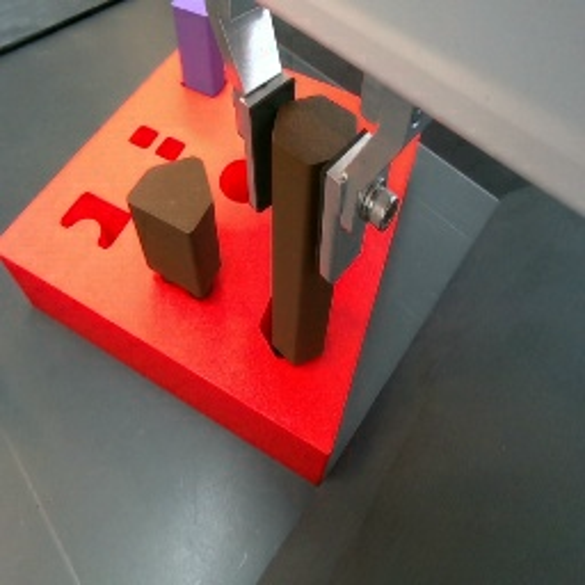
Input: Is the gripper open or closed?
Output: Closed around a brown peg
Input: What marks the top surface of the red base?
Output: It has cut-out holes in different shapes, including a pair of small squares and a round one.
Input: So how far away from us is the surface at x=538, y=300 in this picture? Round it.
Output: 21 centimeters
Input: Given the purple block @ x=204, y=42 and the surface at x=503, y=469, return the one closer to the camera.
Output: The surface at x=503, y=469
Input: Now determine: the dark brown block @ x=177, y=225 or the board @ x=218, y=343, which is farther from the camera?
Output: The board
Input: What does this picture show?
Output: A robot gripper holds a tall dark brown peg at a red board with shaped holes, where another brown block and a purple block also stand.
